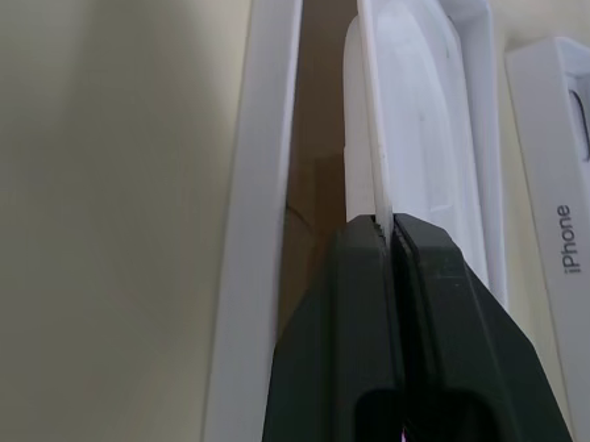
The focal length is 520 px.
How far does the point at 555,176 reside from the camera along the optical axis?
233mm

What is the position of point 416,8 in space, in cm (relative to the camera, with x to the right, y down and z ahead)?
(3.9, -6.9, 16.4)

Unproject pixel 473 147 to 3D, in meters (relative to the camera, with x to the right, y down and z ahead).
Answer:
(0.065, -0.026, 0.186)

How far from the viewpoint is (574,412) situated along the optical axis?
234 millimetres

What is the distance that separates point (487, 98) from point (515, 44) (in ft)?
0.257

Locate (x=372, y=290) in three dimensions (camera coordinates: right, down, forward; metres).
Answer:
(0.010, 0.009, 0.069)

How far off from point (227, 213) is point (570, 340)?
0.615ft

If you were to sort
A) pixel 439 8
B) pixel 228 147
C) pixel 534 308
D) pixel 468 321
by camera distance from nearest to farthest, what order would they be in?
pixel 468 321 < pixel 228 147 < pixel 439 8 < pixel 534 308

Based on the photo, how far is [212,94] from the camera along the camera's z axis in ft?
0.393

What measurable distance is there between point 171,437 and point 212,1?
3.73 inches

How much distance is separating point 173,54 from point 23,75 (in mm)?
31

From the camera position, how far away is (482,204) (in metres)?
0.183

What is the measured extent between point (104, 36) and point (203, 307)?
0.058 meters

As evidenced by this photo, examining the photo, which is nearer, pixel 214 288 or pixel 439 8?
pixel 214 288

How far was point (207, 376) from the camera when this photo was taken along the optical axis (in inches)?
4.39

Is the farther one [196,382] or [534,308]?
[534,308]

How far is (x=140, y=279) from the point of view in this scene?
0.105 m

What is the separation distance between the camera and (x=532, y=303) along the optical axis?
0.223m

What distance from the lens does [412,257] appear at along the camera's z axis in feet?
0.246

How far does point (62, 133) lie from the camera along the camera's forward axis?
9.9 centimetres

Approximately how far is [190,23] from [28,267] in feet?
0.204

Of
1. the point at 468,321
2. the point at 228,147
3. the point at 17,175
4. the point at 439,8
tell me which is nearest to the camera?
the point at 468,321
